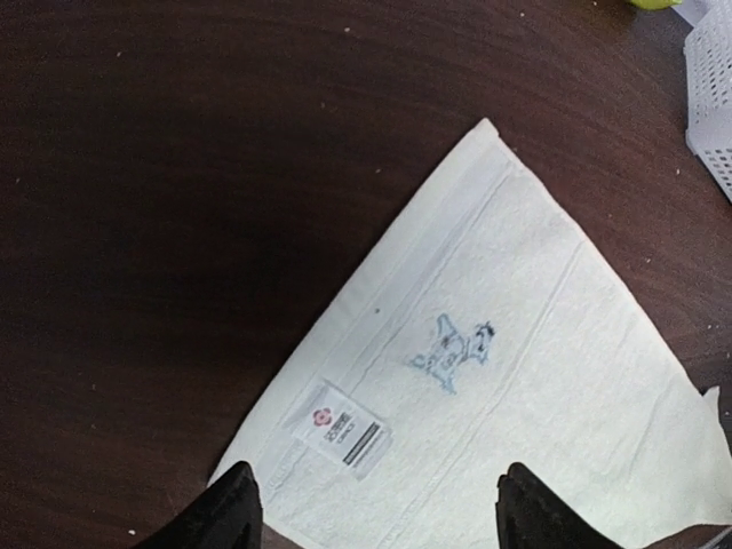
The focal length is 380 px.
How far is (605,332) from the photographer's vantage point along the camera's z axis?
225 mm

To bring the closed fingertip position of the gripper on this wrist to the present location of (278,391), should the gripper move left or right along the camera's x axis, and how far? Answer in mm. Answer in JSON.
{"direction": "left", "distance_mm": 46}

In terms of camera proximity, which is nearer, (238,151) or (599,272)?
(238,151)

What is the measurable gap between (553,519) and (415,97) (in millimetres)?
204

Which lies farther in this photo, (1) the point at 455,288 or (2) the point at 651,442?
(2) the point at 651,442

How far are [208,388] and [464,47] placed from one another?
0.801ft

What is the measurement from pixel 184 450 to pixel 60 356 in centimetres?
7.7

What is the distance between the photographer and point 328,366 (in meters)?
0.18

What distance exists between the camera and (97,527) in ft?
0.45

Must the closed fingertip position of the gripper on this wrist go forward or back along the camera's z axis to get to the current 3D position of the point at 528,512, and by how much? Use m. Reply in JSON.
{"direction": "back", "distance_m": 0.020}

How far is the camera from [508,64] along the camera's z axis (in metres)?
0.22

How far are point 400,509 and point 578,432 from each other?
4.94 inches

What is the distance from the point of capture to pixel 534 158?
217 mm

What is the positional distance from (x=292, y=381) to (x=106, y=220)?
4.66 inches

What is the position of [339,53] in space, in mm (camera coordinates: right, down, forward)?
(-20, -129, 186)

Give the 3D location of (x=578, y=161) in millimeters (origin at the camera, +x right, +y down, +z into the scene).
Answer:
(138, -84, 228)

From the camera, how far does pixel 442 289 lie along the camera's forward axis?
194 millimetres

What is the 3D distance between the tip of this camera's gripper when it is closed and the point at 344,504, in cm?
10.0

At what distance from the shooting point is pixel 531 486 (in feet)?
0.25

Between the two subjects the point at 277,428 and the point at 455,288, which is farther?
the point at 455,288

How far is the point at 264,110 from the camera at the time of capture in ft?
0.57

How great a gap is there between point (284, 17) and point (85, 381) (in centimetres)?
21.9

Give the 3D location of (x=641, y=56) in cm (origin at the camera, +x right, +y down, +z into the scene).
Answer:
(26.2, -22.6, 27.1)

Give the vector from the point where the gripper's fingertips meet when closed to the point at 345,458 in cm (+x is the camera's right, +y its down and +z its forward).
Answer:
(-1.5, 3.1, 8.2)

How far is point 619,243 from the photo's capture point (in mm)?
236
